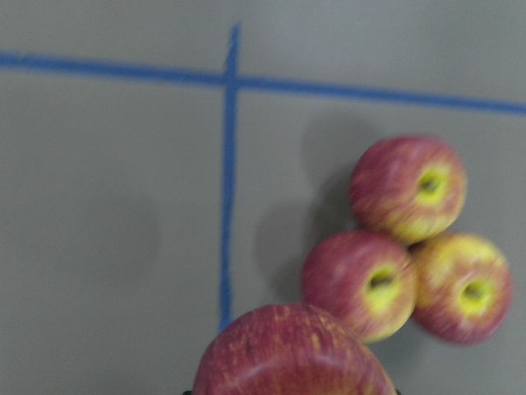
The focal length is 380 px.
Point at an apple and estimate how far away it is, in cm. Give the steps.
Position in the image: (408, 180)
Endpoints: (357, 164), (462, 207)
Size in the image = √((462 − 357)² + (207 − 164)²) = 113 px
Physical size ≈ 7.1 cm
Distance from the camera = focal length × physical size / size in the image = 380 × 7.1 / 113 = 23.9 cm
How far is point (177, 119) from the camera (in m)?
0.25
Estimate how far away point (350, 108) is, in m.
0.28
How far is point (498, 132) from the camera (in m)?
0.31
